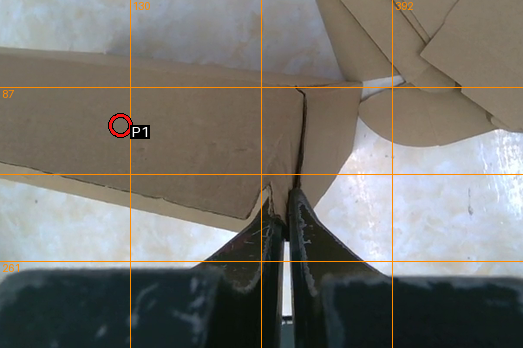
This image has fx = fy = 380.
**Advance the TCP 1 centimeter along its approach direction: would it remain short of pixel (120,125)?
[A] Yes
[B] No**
A

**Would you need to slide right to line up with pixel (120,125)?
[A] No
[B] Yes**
A

